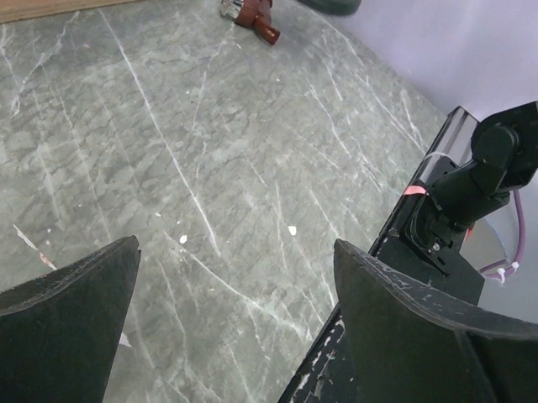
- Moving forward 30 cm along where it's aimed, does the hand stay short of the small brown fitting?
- Yes
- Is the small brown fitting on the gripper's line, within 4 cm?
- No
